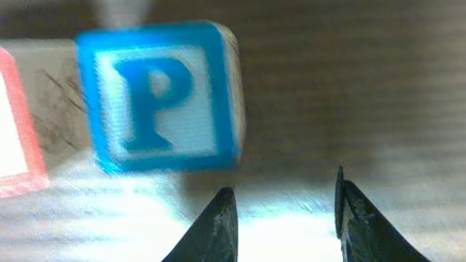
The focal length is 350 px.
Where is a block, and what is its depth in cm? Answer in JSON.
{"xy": [159, 70], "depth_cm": 7.0}
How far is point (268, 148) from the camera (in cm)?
10.5
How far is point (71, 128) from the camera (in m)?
0.09
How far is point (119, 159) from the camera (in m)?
0.07
